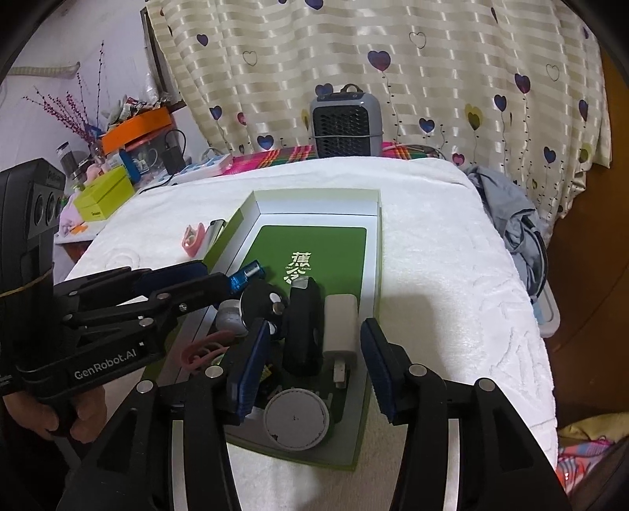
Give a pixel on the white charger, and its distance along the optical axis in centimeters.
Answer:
[341,328], 13.5 centimeters

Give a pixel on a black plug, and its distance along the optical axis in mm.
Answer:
[302, 334], 142 mm

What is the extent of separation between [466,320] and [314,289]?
120 mm

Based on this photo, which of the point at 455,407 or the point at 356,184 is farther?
the point at 356,184

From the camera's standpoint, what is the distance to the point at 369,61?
1.499 ft

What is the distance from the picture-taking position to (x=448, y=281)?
18.3 cm

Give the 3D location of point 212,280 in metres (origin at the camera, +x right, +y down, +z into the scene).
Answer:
(-0.062, 0.010, 0.140)

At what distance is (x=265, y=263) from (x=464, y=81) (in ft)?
2.213

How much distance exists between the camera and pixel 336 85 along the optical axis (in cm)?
48.2

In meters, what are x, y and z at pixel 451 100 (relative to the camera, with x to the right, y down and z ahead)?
(0.375, -0.443, 0.466)

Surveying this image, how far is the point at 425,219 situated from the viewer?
24.6cm

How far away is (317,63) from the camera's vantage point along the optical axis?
17.59 inches

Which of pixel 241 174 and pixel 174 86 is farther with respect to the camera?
pixel 174 86

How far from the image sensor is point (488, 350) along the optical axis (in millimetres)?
132

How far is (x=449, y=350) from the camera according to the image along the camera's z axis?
0.142 meters

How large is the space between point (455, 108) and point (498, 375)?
26.49 inches

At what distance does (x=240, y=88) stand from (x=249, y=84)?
0.030 metres

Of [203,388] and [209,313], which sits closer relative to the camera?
[203,388]

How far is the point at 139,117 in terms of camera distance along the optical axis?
0.521 metres
